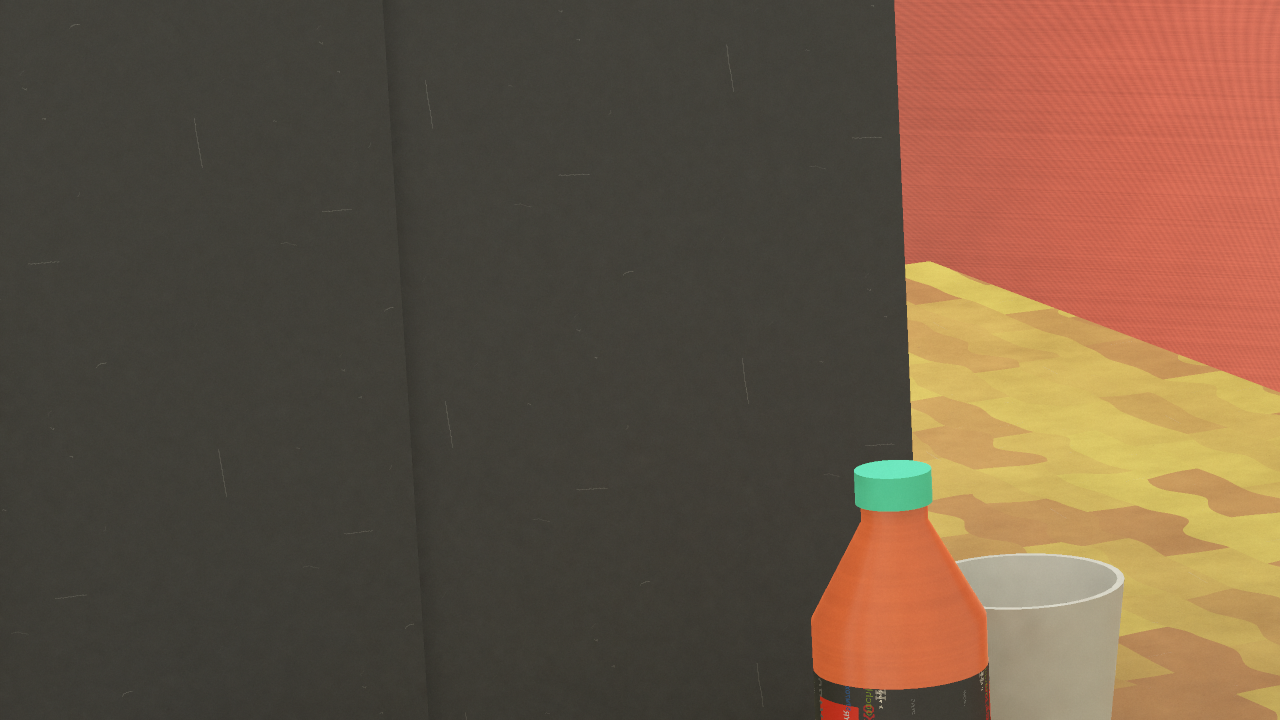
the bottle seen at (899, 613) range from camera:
1.8 metres
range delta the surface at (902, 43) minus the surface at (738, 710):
3.3 metres
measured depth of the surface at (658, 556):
2.0 metres
